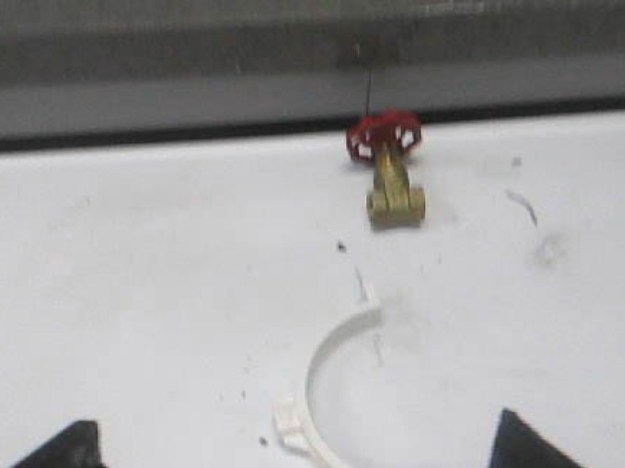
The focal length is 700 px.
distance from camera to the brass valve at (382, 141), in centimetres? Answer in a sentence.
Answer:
From the lens, the brass valve at (382, 141) is about 46.4cm away.
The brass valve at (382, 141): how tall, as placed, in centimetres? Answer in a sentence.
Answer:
The brass valve at (382, 141) stands 4.3cm high.
